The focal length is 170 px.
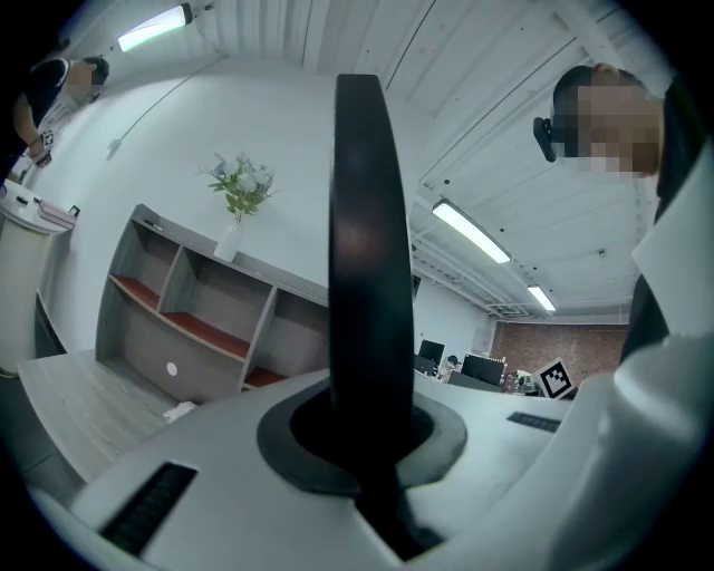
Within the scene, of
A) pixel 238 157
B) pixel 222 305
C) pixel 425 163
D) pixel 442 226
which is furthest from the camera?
pixel 442 226

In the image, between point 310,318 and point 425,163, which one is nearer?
point 310,318

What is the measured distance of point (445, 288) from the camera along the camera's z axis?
379.5 cm

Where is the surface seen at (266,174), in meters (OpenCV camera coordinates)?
(-0.259, -0.321, 0.400)

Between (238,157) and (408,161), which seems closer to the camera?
(238,157)

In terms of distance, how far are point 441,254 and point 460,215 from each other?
1.481 metres

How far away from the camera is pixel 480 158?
3.616 ft

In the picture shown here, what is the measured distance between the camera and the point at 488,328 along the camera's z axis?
4.049m

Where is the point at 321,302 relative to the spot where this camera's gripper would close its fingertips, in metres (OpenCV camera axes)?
(-0.098, -0.009, 0.325)

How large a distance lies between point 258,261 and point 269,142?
1.827 ft

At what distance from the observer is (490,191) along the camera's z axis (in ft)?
4.431

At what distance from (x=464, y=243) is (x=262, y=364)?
279.2 cm

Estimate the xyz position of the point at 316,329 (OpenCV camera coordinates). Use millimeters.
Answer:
(-134, 147, 546)

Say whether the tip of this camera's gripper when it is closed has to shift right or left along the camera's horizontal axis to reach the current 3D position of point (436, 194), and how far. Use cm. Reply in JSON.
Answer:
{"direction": "right", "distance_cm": 94.3}

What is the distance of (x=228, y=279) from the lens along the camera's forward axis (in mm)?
483

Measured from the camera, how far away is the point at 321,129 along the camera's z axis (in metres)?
0.633

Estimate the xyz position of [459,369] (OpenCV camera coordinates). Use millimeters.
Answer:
(1549, 1268, 2159)

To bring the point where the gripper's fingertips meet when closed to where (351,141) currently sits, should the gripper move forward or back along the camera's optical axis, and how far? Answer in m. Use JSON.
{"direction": "back", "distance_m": 0.042}

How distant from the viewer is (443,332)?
3.634m

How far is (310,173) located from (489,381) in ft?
8.495

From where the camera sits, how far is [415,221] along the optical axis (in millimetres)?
2286

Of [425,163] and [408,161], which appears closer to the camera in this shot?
[408,161]

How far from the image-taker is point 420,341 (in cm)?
344.5

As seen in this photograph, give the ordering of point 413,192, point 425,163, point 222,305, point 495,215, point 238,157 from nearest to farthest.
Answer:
point 238,157
point 222,305
point 413,192
point 425,163
point 495,215

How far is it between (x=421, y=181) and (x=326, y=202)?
1.608 m

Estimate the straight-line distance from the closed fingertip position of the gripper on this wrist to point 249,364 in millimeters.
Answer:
416

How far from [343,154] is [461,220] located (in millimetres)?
1762
